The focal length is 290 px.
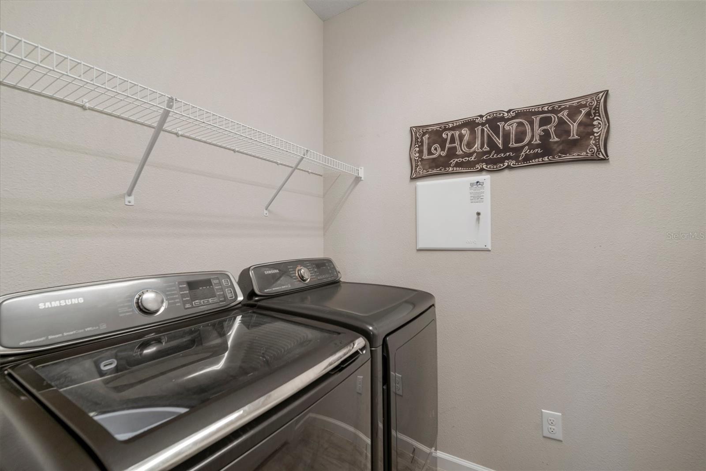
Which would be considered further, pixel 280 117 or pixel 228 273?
pixel 280 117

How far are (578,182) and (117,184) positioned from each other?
6.30 feet

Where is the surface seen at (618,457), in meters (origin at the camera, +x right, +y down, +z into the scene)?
(1.16, 0.97, 1.28)

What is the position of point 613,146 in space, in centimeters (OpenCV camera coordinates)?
(117, -40, 131)

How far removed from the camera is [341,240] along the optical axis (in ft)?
6.75

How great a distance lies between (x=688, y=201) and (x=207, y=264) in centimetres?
204

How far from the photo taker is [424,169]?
1741 mm

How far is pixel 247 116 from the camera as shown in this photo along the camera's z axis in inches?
60.1

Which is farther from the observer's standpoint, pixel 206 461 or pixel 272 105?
pixel 272 105

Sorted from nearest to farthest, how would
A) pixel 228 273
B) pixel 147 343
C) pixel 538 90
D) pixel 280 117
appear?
1. pixel 147 343
2. pixel 228 273
3. pixel 538 90
4. pixel 280 117

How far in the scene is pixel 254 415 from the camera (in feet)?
1.71

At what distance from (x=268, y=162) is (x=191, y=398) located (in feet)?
4.40

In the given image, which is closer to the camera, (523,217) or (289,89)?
(523,217)

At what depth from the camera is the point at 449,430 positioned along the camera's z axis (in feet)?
5.42

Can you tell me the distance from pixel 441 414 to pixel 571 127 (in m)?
1.64

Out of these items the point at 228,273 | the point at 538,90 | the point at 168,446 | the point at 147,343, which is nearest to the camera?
the point at 168,446

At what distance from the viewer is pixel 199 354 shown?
72 cm

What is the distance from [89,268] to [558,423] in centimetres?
206

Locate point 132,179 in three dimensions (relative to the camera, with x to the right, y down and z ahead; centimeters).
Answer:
(-81, -20, 108)

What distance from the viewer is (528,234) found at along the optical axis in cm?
148

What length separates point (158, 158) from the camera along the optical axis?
1.15 metres

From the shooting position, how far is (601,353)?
132 cm

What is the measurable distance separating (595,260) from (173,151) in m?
1.91
